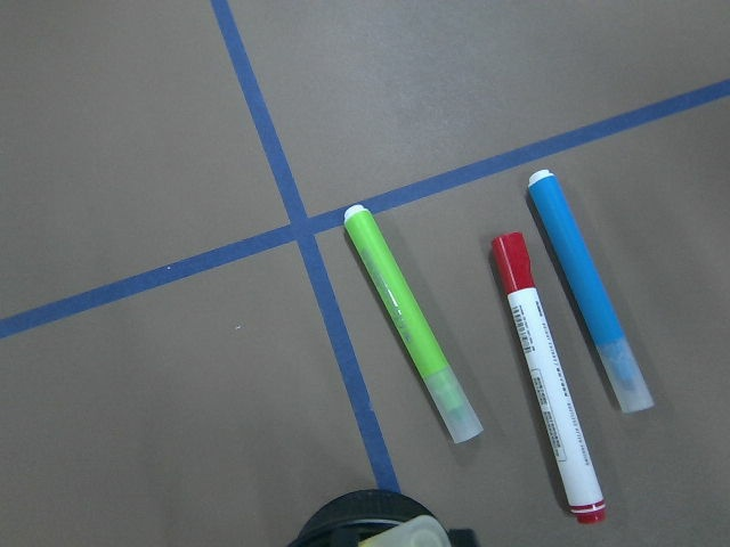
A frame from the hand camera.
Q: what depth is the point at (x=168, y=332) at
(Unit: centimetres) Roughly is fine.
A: About 28 cm.
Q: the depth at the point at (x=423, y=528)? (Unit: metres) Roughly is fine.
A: About 0.17 m.
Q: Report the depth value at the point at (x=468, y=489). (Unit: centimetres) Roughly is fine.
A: About 26 cm.
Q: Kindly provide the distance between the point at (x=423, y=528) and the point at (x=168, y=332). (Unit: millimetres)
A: About 173 mm.
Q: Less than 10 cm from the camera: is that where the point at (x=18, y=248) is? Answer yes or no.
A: No.
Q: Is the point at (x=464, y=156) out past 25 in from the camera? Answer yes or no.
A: No.
